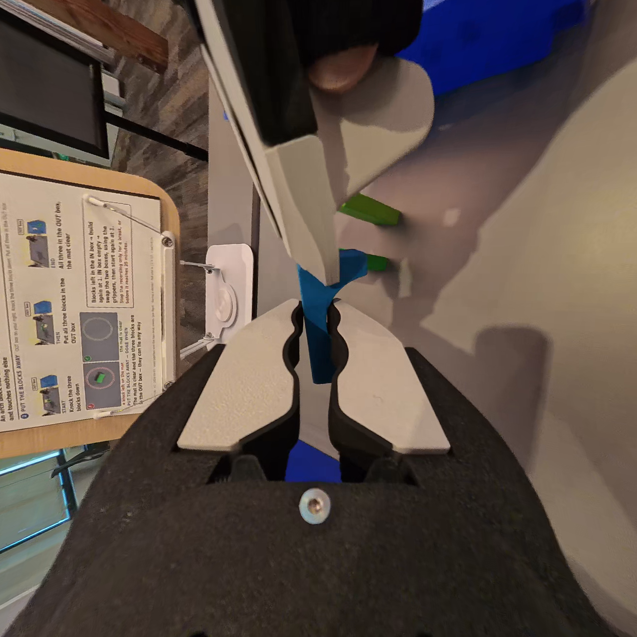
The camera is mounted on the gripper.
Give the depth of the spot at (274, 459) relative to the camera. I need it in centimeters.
about 7.4 centimeters
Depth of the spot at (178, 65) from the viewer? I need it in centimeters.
about 212.0 centimeters
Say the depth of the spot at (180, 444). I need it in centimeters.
about 6.3 centimeters
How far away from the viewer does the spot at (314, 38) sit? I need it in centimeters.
about 6.4 centimeters
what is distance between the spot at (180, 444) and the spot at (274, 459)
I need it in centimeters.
about 2.5 centimeters
